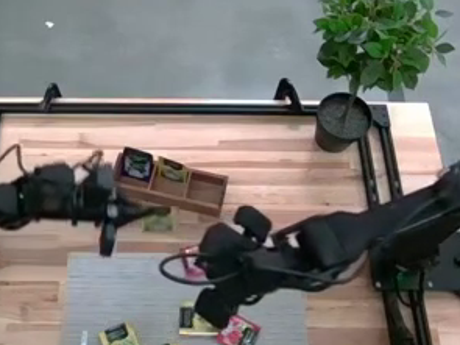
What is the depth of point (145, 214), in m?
0.913
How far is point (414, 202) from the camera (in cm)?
62.0
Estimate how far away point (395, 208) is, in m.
0.620
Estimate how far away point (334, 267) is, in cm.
60.6
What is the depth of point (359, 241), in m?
0.607
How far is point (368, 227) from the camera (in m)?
0.616
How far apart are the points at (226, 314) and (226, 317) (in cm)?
0.4
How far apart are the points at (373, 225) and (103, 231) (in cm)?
42.1
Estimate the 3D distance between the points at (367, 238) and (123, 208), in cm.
42.5
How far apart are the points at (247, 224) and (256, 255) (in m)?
0.137
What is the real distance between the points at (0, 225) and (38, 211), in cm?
6.6
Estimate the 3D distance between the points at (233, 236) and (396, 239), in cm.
37.8
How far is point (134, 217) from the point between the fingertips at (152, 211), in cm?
3.5
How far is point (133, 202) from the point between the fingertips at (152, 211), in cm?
4.0
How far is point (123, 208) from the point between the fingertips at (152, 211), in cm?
6.0
